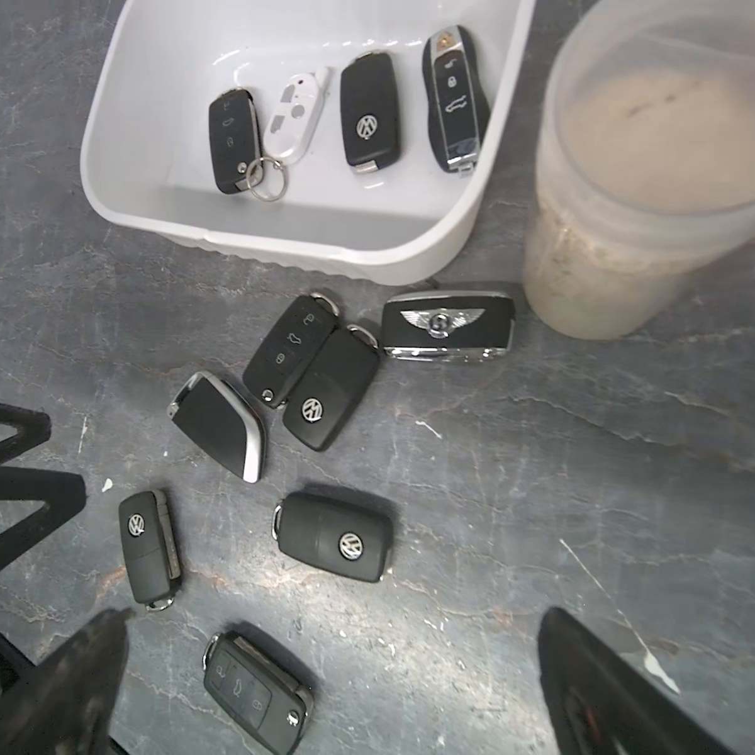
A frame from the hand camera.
Interpolating halfway from the black car key at (252, 687) toward the black flip key at (369, 108), is the new point to the right or left of where you started?
(1) left
(2) right
2
After turning this image a quarter turn counterclockwise, is the black car key at (252, 687) below or above the black flip key at (369, 108)?
(1) above
(2) below
2
